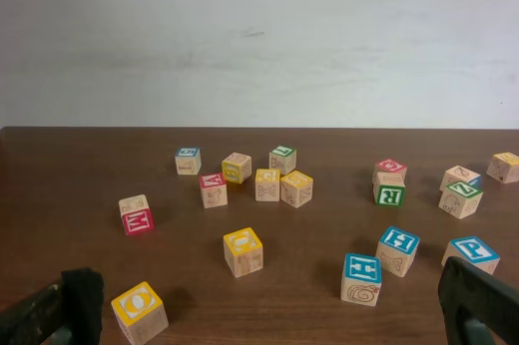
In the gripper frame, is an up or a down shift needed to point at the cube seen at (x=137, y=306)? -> Down.
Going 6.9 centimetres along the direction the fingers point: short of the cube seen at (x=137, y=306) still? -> Yes.
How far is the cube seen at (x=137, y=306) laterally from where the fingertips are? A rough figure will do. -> Left 10 centimetres.
